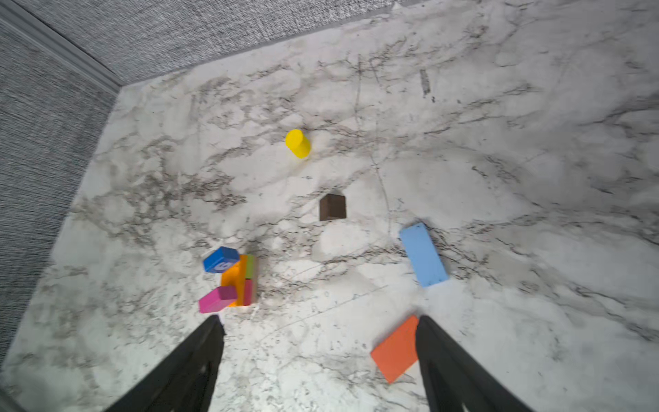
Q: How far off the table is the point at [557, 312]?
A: roughly 0.0 cm
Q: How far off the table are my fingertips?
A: roughly 19.0 cm
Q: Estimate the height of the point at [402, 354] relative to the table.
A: roughly 1.5 cm
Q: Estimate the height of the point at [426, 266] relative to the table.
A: roughly 1.5 cm
